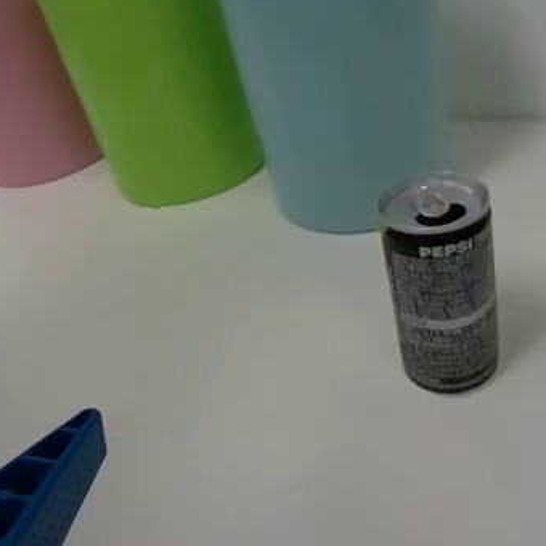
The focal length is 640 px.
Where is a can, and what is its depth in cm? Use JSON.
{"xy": [440, 281], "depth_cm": 28.4}
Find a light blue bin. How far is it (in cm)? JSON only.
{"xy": [338, 47], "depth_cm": 39.6}
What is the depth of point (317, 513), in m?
0.281
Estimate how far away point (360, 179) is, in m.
0.447
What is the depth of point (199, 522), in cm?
28.7
